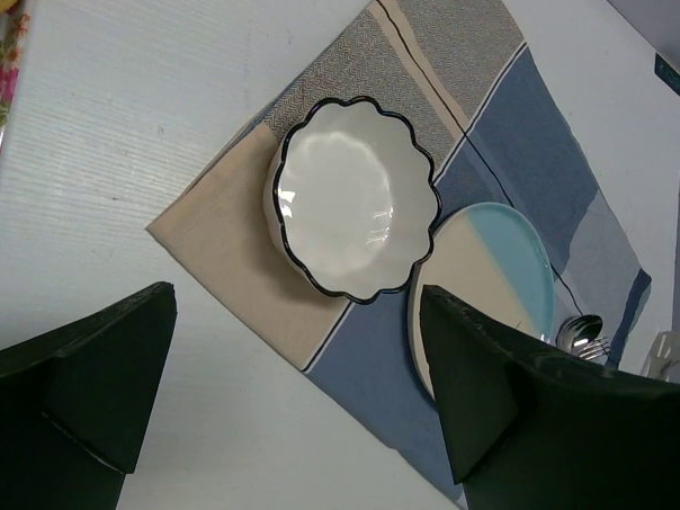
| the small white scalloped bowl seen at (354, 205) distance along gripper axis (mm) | 157 |
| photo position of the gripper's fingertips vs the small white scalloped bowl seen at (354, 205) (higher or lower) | lower |
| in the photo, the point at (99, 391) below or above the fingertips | below |
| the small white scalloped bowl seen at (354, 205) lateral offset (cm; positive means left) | -4 |
